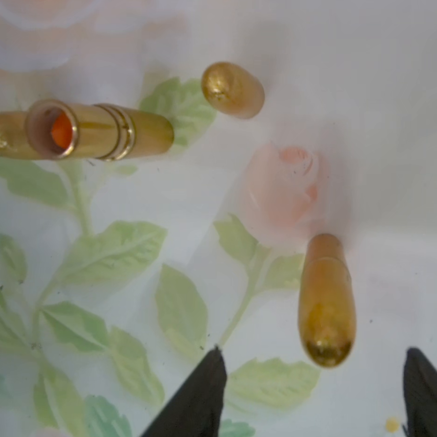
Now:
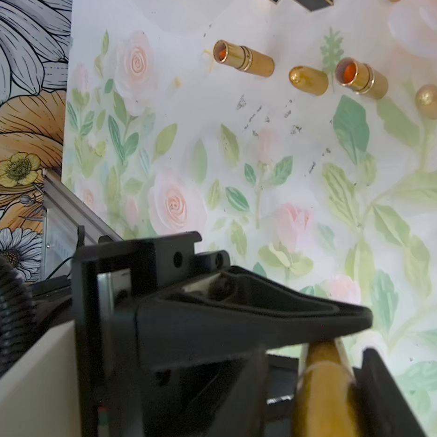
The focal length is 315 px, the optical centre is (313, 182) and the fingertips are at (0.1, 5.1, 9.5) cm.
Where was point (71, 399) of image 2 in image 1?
out of view
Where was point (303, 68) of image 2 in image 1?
out of view
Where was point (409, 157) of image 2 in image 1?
[63, 222]
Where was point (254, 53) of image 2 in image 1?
out of view
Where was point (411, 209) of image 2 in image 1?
[96, 293]
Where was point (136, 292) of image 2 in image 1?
out of view
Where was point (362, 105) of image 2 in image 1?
out of view
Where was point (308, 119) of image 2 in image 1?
out of view
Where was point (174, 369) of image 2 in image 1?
out of view
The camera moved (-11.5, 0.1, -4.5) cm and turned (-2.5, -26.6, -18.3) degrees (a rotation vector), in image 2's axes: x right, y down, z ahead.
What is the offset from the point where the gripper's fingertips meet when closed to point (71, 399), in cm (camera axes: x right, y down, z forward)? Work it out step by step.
Match in image 1: out of view, so can't triangulate
Estimated depth ≈ 10.4 cm
Right of the camera ≈ -8.0 cm
Down from the camera ≈ 6.7 cm
From the fingertips = (right, down, depth) - fingertips = (-8.0, 6.7, 10.4) - (0.1, 5.1, 9.5) = (-8.1, 1.6, 0.9) cm
Would closing now pinch that exact spot? no
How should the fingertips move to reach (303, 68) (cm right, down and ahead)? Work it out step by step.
Match in image 1: out of view, so can't triangulate
Estimated depth ≈ 24.4 cm
Right of the camera ≈ -0.8 cm
Down from the camera ≈ -8.2 cm
From the fingertips = (right, down, depth) - fingertips = (-0.8, -8.2, 24.4) - (0.1, 5.1, 9.5) = (-0.9, -13.3, 14.9) cm
Would closing now pinch that exact spot? no
